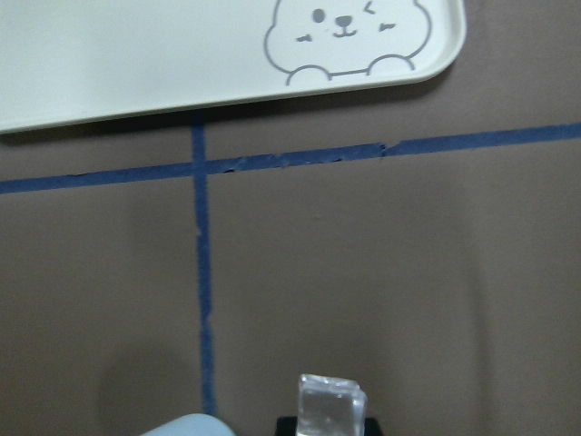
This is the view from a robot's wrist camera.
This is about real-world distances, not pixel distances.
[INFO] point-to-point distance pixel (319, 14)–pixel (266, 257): 17 cm
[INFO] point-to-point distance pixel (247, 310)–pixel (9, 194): 20 cm
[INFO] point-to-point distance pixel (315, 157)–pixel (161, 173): 11 cm
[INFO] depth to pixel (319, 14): 29 cm
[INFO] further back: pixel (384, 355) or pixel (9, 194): pixel (9, 194)
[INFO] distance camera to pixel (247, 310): 28 cm
